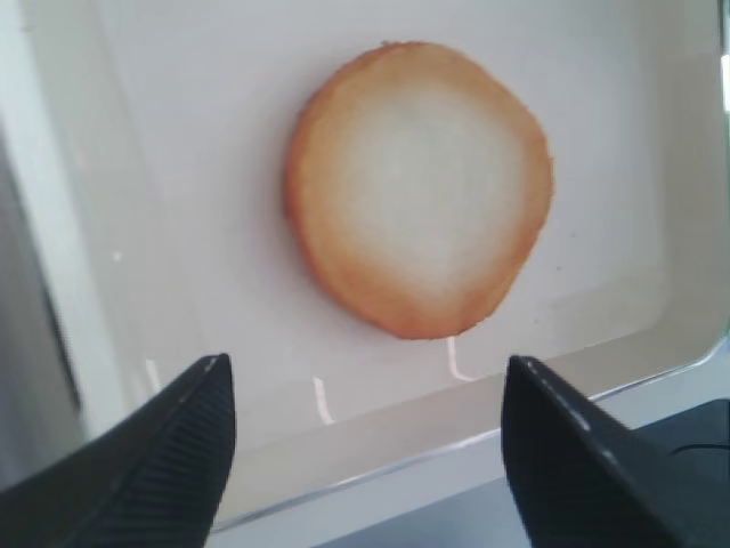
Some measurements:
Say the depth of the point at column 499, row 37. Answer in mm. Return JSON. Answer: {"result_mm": 202}
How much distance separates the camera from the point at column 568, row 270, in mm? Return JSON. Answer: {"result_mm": 227}
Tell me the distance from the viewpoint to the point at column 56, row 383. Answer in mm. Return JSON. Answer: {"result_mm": 161}
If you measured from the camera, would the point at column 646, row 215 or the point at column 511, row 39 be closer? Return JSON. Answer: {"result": "point at column 511, row 39"}
